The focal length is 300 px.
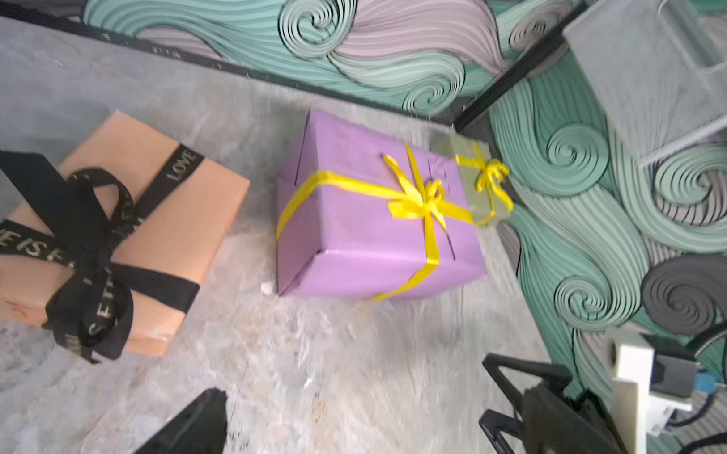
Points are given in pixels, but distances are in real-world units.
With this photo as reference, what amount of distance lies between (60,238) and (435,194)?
1.148 feet

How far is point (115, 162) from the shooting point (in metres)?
0.273

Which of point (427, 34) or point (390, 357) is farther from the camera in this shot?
point (427, 34)

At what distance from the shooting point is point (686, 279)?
52.8 cm

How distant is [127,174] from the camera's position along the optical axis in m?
0.275

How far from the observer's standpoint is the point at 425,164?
400 mm

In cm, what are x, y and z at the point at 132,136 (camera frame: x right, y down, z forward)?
(-21.5, -7.9, 28.8)

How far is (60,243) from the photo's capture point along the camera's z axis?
0.742 ft

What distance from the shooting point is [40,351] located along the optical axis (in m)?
0.245

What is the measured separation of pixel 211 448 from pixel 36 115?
390 millimetres

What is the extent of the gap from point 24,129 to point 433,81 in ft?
2.139

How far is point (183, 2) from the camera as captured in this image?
15.83 inches

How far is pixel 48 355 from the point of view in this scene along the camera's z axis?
0.246 metres

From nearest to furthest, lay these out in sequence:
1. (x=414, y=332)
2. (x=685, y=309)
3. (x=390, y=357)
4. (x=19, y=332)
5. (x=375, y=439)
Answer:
(x=19, y=332) < (x=375, y=439) < (x=390, y=357) < (x=414, y=332) < (x=685, y=309)

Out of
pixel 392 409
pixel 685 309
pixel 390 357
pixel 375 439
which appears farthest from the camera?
pixel 685 309

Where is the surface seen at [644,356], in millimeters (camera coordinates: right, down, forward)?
(206, 89, 211)

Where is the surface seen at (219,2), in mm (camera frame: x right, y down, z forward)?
(-193, -284, 414)

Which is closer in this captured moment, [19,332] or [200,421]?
[200,421]

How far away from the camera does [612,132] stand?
1.962ft

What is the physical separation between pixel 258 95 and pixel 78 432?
0.414 meters

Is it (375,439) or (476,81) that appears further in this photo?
(476,81)

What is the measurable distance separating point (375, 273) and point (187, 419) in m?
0.256

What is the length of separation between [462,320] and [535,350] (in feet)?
0.739
